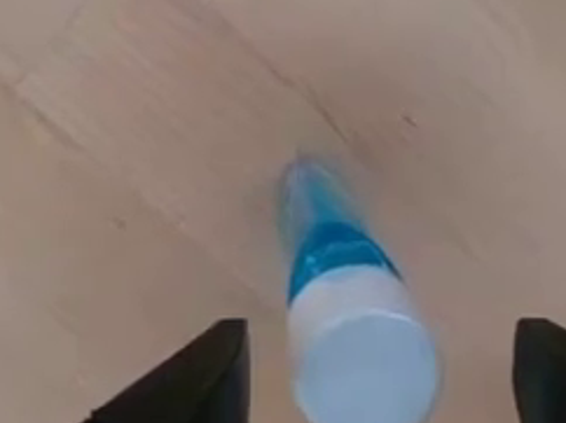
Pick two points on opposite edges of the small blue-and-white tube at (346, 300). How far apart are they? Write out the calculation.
True size ≈ 2.0 cm
Edges: (289, 306), (407, 294)
Size in the image = √((407 - 289)² + (306 - 294)²) = 119 px
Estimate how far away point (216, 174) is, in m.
0.190
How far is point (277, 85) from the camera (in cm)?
18.5
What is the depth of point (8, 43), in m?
0.178
